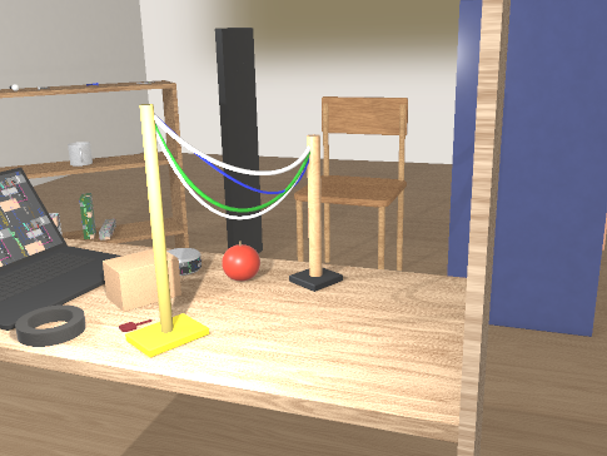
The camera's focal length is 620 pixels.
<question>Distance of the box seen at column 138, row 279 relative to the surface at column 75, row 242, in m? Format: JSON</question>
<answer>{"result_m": 0.47}</answer>
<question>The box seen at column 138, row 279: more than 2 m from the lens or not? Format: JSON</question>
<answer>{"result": false}</answer>
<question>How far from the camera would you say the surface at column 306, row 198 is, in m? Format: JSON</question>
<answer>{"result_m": 2.76}</answer>
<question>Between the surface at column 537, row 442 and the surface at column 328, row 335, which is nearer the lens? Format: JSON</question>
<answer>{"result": "surface at column 328, row 335"}</answer>
